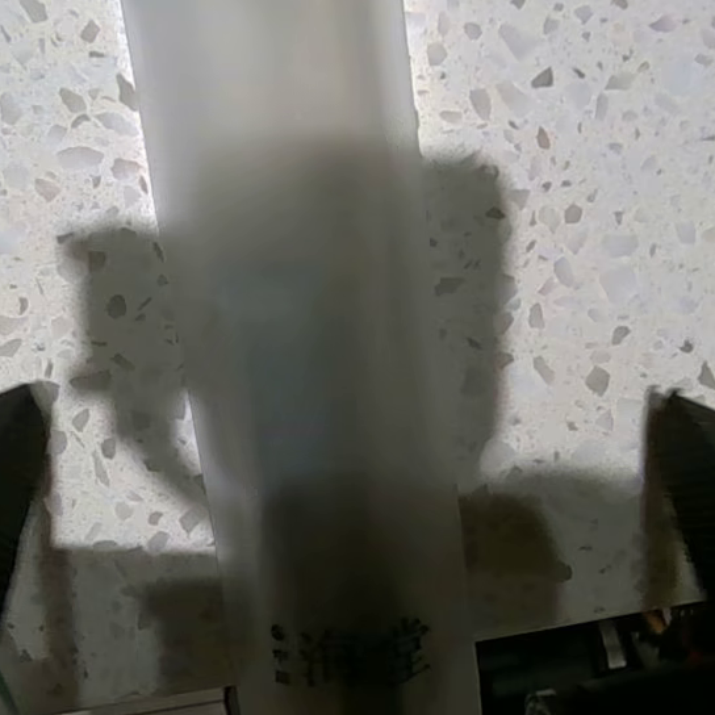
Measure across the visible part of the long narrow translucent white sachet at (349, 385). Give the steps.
True size ≈ 3.7 cm
Opposite edges: (191, 411), (444, 371)
Apparent size = √((444 − 191)² + (411 − 371)²) = 256 px
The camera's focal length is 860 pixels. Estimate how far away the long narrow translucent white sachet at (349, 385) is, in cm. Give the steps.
Depth = focal length × true size / apparent size = 860 × 3.7 / 256 = 12.4 cm
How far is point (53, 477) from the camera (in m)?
0.131
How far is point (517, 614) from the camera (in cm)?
13.5
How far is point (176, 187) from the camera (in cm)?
11.9
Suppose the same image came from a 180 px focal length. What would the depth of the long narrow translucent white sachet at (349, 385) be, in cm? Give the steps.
Depth = focal length × true size / apparent size = 180 × 3.7 / 256 = 2.6 cm
